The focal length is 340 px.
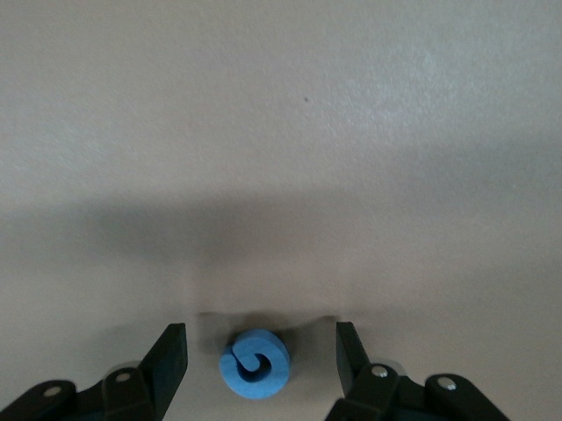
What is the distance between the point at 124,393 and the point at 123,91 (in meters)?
0.118

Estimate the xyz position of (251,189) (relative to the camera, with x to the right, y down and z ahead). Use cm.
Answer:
(-1.4, -1.0, 15.1)

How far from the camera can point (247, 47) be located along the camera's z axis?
0.467ft

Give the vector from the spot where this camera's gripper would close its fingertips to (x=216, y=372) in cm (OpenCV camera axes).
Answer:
(-2.1, 1.8, 0.0)

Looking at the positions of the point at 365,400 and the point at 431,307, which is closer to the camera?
the point at 365,400

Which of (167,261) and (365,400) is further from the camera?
(167,261)

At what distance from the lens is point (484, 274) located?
0.154 meters

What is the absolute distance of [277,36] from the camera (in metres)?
0.142

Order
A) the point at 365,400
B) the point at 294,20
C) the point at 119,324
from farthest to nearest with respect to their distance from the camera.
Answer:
the point at 119,324
the point at 294,20
the point at 365,400

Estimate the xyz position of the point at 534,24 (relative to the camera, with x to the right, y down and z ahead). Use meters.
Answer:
(0.104, -0.078, 0.139)

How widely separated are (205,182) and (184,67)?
5.0cm

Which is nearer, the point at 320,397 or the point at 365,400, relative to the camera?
the point at 365,400

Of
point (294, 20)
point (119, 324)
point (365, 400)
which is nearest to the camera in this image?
point (365, 400)

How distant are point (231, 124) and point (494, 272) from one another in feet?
0.447

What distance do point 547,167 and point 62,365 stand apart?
244mm

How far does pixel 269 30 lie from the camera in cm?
14.1

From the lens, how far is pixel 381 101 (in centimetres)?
14.4

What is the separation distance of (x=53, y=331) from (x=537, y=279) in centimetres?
23.0

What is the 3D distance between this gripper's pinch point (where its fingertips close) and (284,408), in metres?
0.039

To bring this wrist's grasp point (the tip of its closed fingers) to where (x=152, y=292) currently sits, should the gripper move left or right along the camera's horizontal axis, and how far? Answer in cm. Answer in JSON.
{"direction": "left", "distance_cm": 5.0}

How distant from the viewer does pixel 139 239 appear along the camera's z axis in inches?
6.12

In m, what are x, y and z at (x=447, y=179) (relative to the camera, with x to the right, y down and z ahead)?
(0.072, -0.014, 0.148)

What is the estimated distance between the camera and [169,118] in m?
0.147

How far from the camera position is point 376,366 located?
11.2 centimetres

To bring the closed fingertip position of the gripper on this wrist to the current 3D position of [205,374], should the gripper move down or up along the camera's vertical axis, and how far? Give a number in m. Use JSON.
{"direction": "down", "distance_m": 0.019}

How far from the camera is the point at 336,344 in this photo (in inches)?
6.07

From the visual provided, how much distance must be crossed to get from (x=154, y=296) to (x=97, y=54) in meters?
0.110
